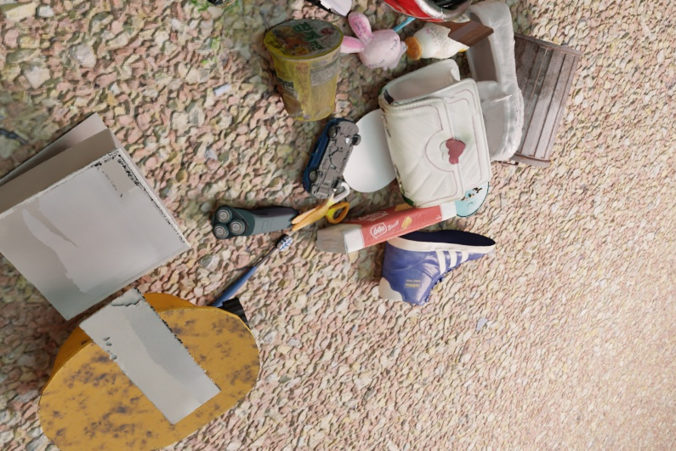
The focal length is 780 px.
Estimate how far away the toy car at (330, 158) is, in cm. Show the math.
Edges: (347, 119), (315, 198)
Physical span across the view ≈ 12.0 cm
Apparent span = √((347 − 315)² + (198 − 119)²) = 85 px
Distance = focal length × physical span / apparent span = 780 × 12.0 / 85 = 110.1 cm
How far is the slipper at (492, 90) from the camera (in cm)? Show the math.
Edges: (483, 0), (505, 160)
Physical span across the view ≈ 24.8 cm
Apparent span = √((505 − 483)² + (160 − 0)²) = 162 px
Distance = focal length × physical span / apparent span = 780 × 24.8 / 162 = 119.4 cm
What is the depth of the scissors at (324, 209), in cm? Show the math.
Edges: (291, 231), (350, 188)
Physical span across the view ≈ 10.5 cm
Apparent span = √((350 − 291)² + (231 − 188)²) = 73 px
Distance = focal length × physical span / apparent span = 780 × 10.5 / 73 = 112.2 cm
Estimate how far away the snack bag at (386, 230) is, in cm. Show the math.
Edges: (317, 247), (455, 204)
Physical span across the view ≈ 22.4 cm
Apparent span = √((455 − 317)² + (247 − 204)²) = 145 px
Distance = focal length × physical span / apparent span = 780 × 22.4 / 145 = 120.5 cm
